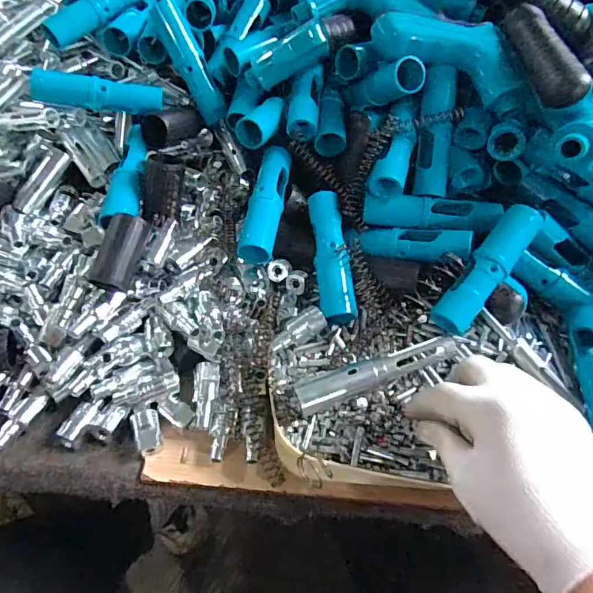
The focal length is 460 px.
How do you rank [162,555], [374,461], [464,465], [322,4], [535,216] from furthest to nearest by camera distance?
[162,555] > [322,4] > [535,216] > [374,461] > [464,465]

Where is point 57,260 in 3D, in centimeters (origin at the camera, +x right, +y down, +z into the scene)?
(-22.4, -3.4, 42.3)

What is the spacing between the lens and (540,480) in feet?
0.822

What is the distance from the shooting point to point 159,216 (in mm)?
410

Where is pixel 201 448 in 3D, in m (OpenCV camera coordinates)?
(-0.078, 0.123, 0.383)

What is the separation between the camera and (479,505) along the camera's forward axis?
0.902ft

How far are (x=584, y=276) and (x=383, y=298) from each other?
187 mm

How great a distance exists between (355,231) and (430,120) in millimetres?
125

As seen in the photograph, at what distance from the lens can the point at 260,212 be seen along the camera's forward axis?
41.3cm

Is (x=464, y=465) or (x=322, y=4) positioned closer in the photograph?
(x=464, y=465)

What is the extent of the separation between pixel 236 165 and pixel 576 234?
1.095ft

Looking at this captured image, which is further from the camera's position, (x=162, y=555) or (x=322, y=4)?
(x=162, y=555)

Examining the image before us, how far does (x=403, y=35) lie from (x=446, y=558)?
1.728 feet

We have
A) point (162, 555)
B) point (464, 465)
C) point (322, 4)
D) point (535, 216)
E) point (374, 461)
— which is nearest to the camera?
point (464, 465)

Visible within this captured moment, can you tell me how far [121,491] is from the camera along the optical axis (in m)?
0.370

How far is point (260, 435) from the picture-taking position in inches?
14.79

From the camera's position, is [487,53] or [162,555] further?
[162,555]

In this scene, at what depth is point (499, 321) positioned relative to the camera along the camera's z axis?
0.395 metres

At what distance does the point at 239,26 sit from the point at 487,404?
1.551ft

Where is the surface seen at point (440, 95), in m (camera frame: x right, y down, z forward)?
(0.137, -0.191, 0.434)

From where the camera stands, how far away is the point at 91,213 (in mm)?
450

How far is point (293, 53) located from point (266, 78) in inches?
1.38

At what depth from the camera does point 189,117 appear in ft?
1.510
